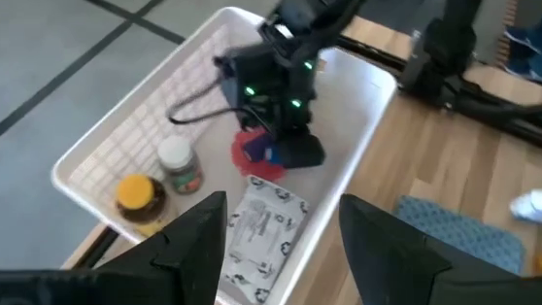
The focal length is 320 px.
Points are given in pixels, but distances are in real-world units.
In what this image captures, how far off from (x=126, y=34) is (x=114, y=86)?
18.06 inches

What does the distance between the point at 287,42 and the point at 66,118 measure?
5.689ft

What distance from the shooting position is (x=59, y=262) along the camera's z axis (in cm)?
129.9

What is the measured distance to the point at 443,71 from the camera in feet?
2.208

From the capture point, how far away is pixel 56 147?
5.173ft

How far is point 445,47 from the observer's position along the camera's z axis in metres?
0.604

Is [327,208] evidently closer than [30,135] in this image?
Yes

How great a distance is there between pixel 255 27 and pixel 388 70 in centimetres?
39.4

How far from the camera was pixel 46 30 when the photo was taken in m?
2.003

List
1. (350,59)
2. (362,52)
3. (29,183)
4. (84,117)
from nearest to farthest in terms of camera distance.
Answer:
(350,59), (362,52), (29,183), (84,117)

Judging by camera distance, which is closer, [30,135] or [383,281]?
[383,281]

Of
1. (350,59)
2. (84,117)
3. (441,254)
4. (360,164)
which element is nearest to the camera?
(441,254)

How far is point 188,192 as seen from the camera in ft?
1.803

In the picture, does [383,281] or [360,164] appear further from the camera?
[360,164]

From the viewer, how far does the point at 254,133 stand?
1.888ft

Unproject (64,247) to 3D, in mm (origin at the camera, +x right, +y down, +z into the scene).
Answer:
(-906, 416, 1332)

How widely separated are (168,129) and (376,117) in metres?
0.321

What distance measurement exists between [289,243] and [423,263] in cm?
45.0

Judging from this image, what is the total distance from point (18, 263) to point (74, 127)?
0.704m

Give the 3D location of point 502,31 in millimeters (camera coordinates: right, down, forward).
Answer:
(1616, -844, 2241)

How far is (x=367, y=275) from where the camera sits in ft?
0.281

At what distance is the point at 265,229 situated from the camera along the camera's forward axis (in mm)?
494

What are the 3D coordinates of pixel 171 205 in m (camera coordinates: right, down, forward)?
(-0.156, 0.083, 0.487)
